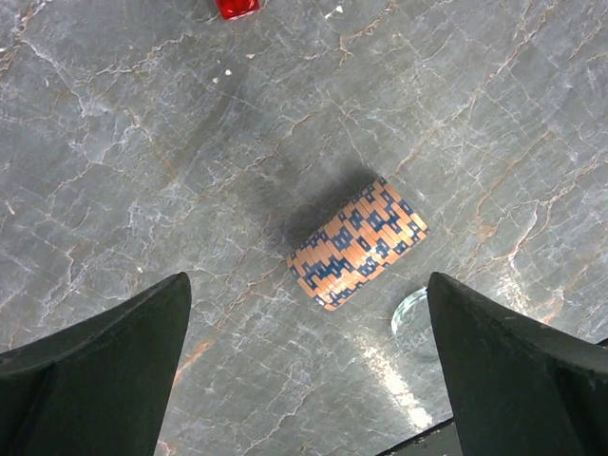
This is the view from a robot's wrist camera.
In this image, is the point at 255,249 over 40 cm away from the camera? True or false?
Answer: False.
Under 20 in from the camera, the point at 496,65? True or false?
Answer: True.
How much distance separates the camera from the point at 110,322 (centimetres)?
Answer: Approx. 9.6 cm.
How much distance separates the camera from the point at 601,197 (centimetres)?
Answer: Approx. 24.6 cm.
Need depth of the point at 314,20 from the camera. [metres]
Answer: Approx. 0.195 m.
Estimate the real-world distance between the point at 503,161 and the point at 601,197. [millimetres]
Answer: Approx. 73 mm.
